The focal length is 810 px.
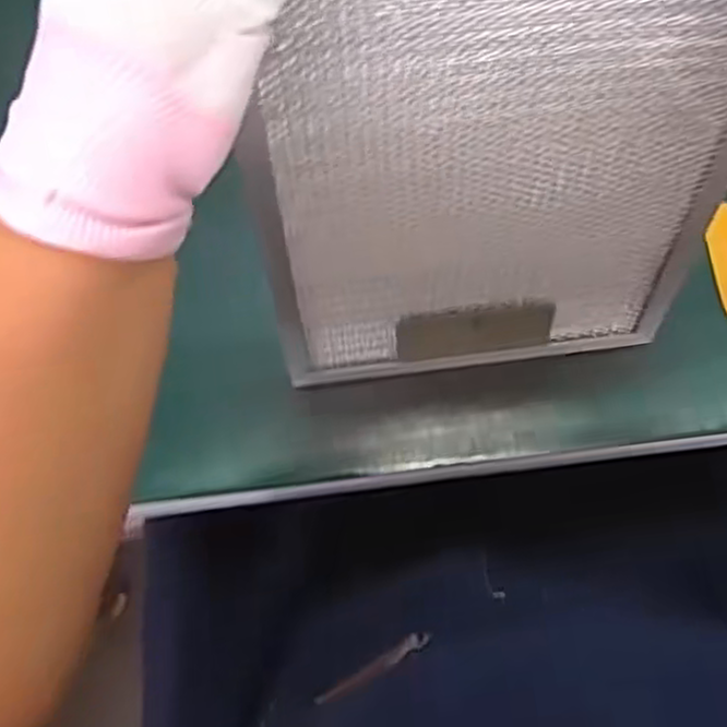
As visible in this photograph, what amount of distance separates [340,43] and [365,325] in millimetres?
194

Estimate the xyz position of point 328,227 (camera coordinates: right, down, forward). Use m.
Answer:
(-0.015, -0.062, 0.355)

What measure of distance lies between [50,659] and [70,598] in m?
0.019

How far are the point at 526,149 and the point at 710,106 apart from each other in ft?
0.236

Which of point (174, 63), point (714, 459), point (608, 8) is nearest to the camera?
point (174, 63)

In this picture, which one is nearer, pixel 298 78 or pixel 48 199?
pixel 48 199

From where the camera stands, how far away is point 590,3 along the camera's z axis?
258mm

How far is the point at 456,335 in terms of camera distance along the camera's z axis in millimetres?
444

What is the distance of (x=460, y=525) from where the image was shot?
1.863 feet

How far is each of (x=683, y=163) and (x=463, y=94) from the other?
10.8cm

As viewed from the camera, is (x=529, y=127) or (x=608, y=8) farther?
(x=529, y=127)

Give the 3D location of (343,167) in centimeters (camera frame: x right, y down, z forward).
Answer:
(-0.8, -7.9, 31.6)

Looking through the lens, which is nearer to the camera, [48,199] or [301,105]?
[48,199]

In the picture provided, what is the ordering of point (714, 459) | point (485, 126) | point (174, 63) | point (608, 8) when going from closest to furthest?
point (174, 63)
point (608, 8)
point (485, 126)
point (714, 459)

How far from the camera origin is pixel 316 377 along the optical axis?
0.470m

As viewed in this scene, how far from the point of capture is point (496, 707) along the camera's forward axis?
27.6 centimetres

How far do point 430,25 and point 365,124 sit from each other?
0.160 ft

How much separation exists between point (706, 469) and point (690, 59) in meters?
0.344

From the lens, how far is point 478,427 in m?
0.458

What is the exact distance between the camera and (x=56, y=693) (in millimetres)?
286

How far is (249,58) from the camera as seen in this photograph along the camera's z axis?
0.696 feet

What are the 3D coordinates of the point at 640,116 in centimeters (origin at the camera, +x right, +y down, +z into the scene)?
(11.0, -9.9, 30.7)

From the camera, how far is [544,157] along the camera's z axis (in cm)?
32.6
